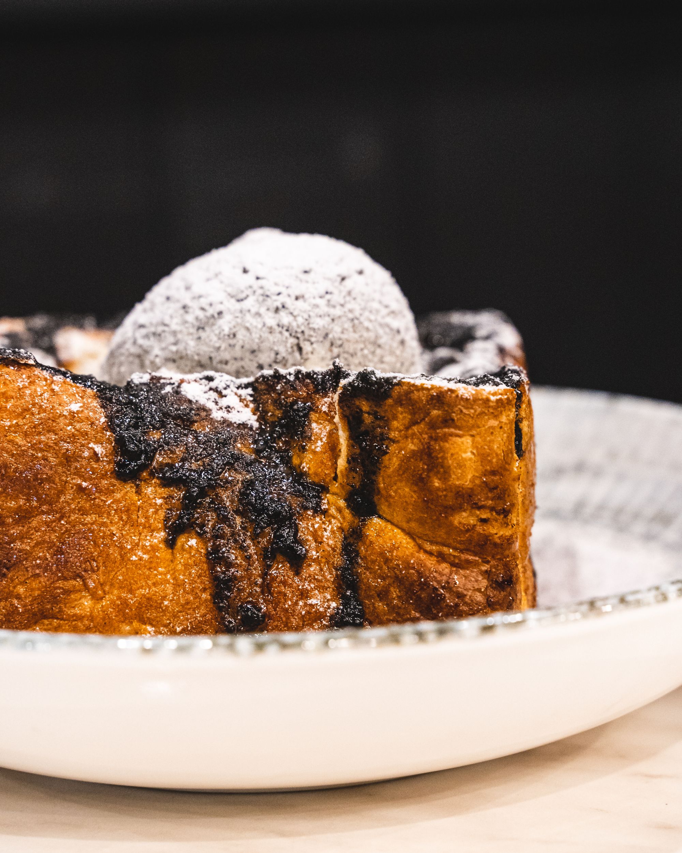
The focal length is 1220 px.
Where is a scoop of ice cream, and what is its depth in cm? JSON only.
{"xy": [268, 312], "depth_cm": 23.4}
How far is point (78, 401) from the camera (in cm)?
19.8
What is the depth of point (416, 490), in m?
0.197
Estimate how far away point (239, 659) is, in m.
0.163
